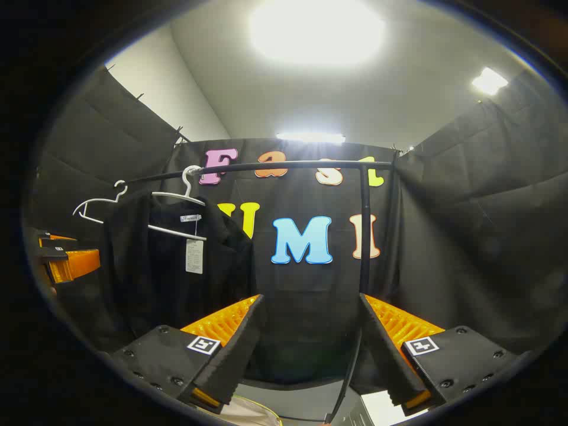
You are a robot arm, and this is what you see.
jacket position in the image: (164, 271)
